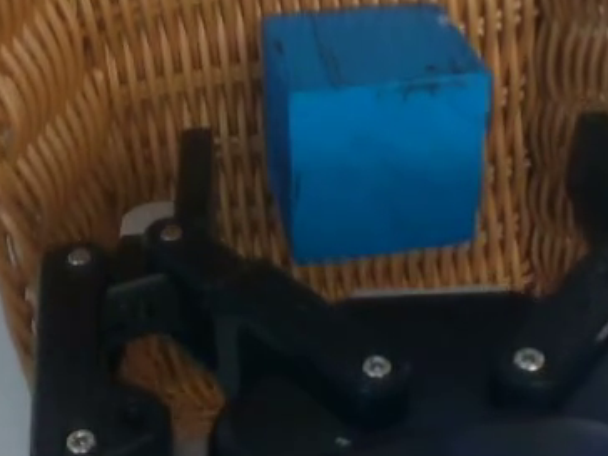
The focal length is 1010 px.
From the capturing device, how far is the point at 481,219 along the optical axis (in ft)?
1.09

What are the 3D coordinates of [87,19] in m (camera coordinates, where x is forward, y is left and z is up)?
(0.276, 0.058, 0.056)

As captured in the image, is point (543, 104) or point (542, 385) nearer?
point (542, 385)

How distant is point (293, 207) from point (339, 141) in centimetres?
2.2

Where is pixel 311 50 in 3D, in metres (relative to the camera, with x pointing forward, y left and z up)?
(0.254, -0.002, 0.044)

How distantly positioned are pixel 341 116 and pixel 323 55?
0.75 inches

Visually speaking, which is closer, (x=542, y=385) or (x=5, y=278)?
(x=542, y=385)

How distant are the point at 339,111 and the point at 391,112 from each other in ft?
0.04

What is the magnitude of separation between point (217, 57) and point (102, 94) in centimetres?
3.4

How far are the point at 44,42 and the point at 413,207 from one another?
10.3 centimetres

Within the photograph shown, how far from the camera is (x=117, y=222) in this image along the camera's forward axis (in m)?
0.31

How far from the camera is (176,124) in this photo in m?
0.30

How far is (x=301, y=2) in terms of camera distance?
0.28 meters

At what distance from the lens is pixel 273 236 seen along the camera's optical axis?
12.80 inches

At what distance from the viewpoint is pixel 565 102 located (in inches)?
11.73

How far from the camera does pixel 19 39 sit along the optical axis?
0.832 ft

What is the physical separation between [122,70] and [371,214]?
0.278 feet

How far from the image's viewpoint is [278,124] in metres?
0.26

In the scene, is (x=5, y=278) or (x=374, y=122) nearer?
(x=374, y=122)

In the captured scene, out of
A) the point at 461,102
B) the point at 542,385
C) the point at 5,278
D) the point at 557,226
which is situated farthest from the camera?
the point at 557,226

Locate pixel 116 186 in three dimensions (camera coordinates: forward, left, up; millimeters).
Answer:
(305, 57, 13)

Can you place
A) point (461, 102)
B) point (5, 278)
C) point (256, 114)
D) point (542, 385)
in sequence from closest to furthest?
point (542, 385) → point (461, 102) → point (5, 278) → point (256, 114)

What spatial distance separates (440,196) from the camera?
25.8 centimetres
